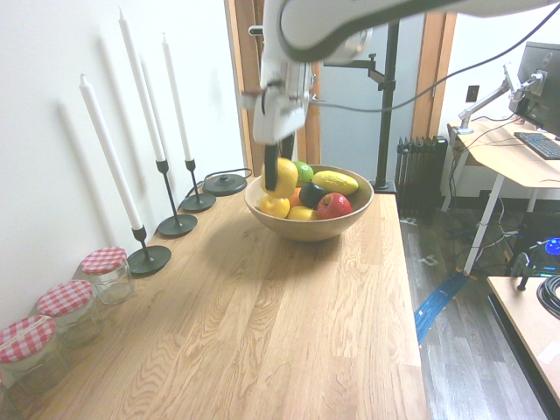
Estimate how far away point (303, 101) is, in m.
0.681
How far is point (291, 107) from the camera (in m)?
0.623
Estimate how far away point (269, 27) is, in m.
0.544
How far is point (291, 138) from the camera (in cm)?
67.8
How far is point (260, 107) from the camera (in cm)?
54.1
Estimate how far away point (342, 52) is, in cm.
48.8
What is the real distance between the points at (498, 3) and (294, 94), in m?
0.302
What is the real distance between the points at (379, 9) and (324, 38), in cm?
7.0
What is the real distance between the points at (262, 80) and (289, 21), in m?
0.161
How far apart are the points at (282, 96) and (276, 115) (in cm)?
3.3
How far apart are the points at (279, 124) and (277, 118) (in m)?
0.015
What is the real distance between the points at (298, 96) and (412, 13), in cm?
23.8
